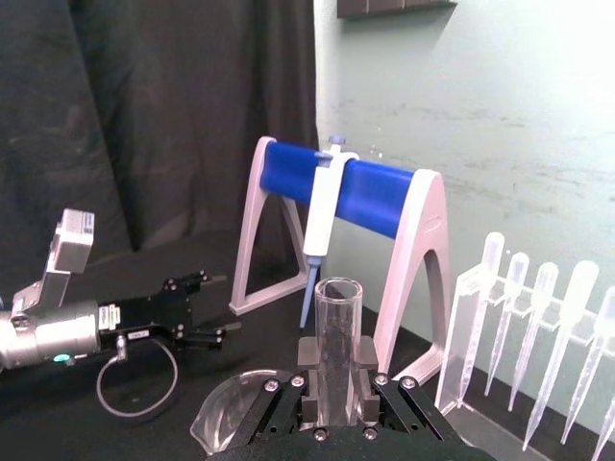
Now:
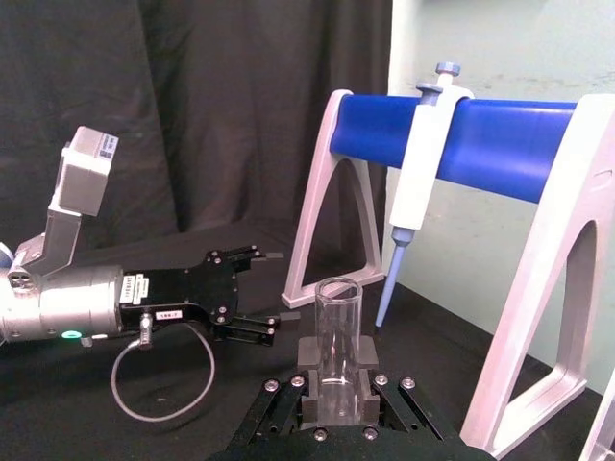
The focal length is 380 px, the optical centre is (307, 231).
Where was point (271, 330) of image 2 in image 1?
[219, 339]
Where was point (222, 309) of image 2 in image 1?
[180, 327]
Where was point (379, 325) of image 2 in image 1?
[302, 326]
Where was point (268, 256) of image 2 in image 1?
[214, 279]
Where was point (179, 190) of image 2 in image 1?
[130, 213]
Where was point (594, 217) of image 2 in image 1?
[432, 247]
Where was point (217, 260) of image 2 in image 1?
[173, 287]
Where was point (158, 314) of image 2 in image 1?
[129, 335]
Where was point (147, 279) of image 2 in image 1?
[118, 308]
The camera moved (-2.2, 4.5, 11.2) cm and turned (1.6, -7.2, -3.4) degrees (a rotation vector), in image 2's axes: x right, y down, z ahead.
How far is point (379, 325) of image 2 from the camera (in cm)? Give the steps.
Same point in image 1: (302, 326)
Lens distortion: small
Without the rotation = (302, 326) rotated by (-1.6, 7.2, 3.4) degrees = (344, 339)
Parallax in x = 344 - 379 = -35 px
Pixels from centre = 344 - 307 = 37 px
Depth = (focal length * move right - pixels from centre * move ahead) / parallax = (380 * (-2.2) - 37 * 11.2) / (-35) = (-836 - 414.4) / (-35) = -1250.4 / (-35) = 35.7 cm
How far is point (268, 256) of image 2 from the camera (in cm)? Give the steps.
Same point in image 1: (214, 279)
Lens distortion: small
Without the rotation = (214, 279) rotated by (-1.6, 7.2, 3.4) degrees = (260, 285)
Parallax in y = 285 - 256 = 29 px
Pixels from centre = 285 - 231 = 54 px
Depth = (focal length * move down - pixels from centre * move ahead) / parallax = (380 * 4.5 - 54 * 11.2) / 29 = (1710 - 604.8) / 29 = 1105.2 / 29 = 38.1 cm
